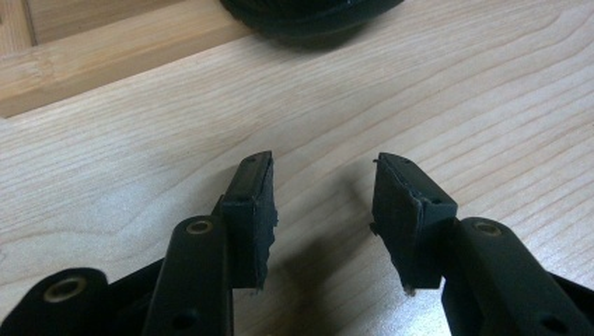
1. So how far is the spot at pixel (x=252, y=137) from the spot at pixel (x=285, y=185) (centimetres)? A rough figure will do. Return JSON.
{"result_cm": 2}
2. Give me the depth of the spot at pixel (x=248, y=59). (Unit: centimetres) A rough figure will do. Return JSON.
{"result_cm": 13}
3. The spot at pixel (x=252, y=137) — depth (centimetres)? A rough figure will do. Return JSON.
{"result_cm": 12}
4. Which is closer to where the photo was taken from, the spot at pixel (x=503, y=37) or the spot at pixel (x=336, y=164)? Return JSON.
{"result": "spot at pixel (x=336, y=164)"}
